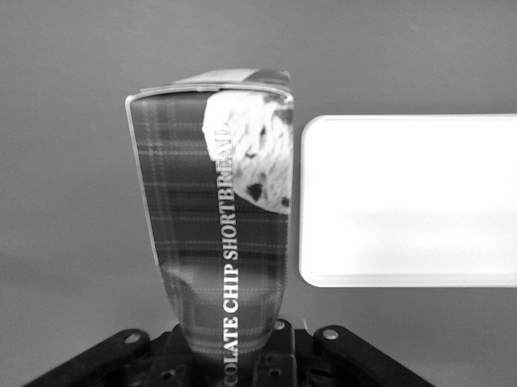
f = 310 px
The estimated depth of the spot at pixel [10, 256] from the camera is 50.7 cm.
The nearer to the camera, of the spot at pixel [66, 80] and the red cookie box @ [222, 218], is the red cookie box @ [222, 218].
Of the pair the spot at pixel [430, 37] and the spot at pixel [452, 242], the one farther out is the spot at pixel [452, 242].
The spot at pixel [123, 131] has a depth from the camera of 45.1 cm.
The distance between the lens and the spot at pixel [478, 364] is 52.9 cm.
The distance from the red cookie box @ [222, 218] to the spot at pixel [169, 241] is 1.7 cm.
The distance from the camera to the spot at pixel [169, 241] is 8.3 cm.
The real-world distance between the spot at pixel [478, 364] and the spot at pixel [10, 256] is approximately 80.0 cm.
